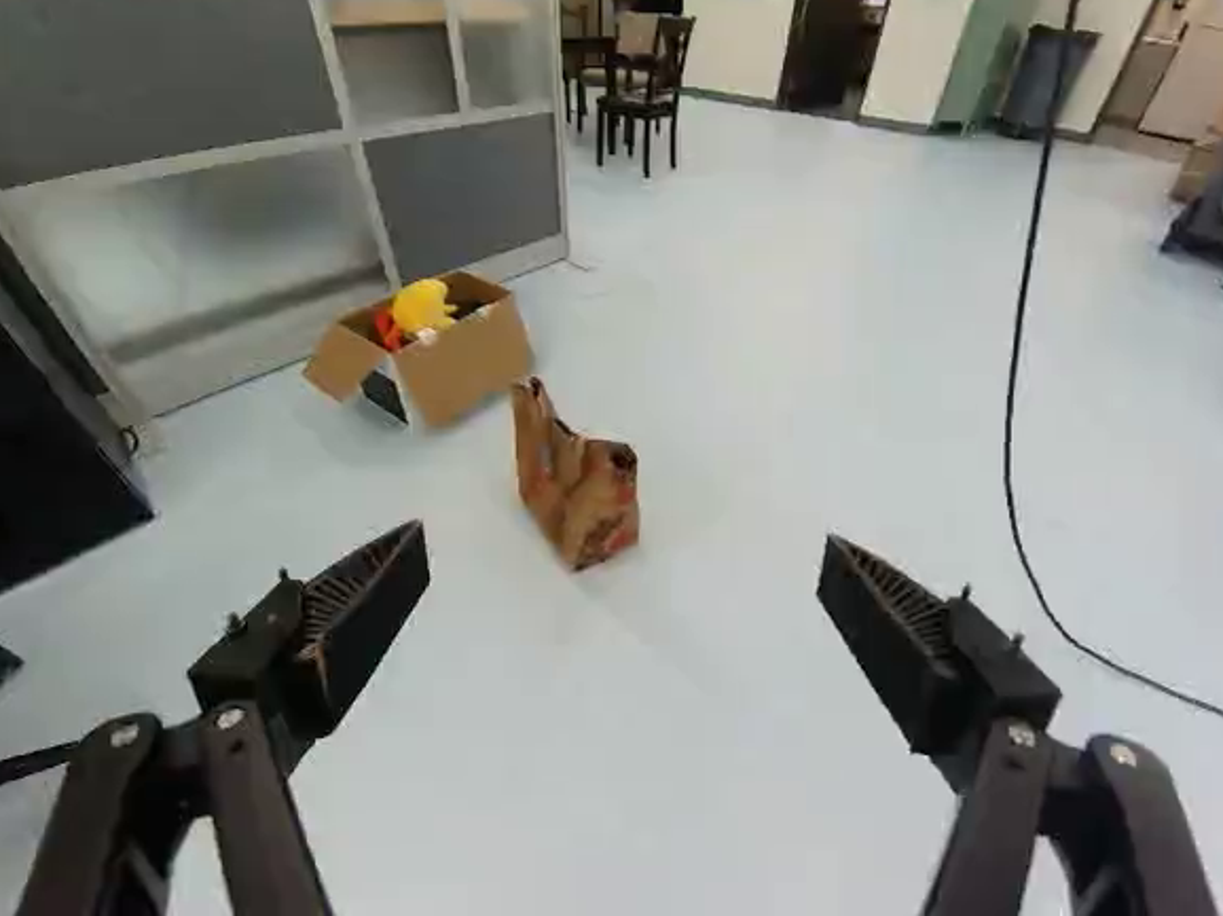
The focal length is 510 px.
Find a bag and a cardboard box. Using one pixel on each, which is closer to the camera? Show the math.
Bag: pixel (576, 481), depth: about 105.9 cm
Cardboard box: pixel (441, 377), depth: about 142.2 cm
Comparison: 105.9 < 142.2
Answer: bag
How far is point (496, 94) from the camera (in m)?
1.808
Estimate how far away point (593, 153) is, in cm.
420.7
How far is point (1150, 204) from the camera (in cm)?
334.3
